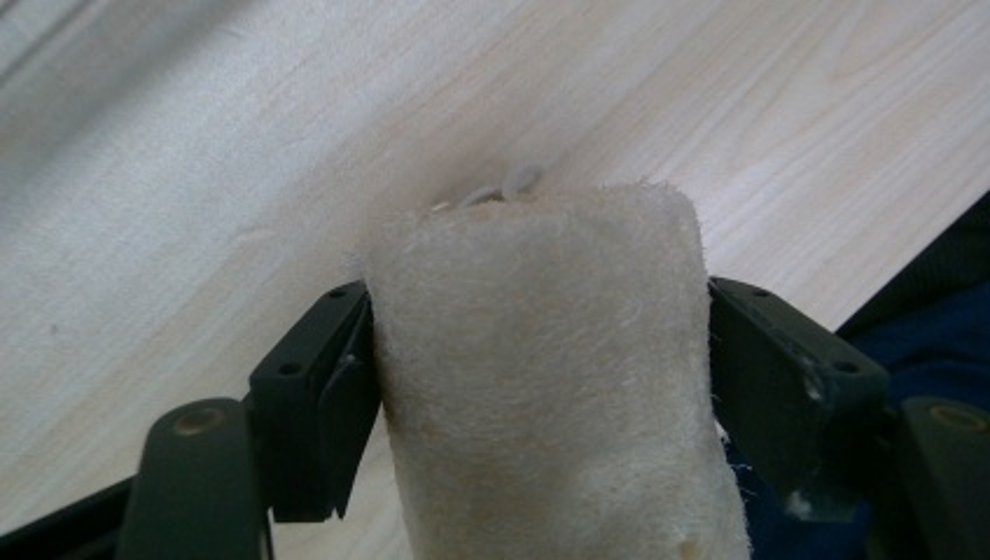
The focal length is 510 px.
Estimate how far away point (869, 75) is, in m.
0.145
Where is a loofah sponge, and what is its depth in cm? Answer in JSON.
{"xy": [540, 295], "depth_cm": 7.3}
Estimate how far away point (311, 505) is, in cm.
6.8
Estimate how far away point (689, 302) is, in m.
0.080
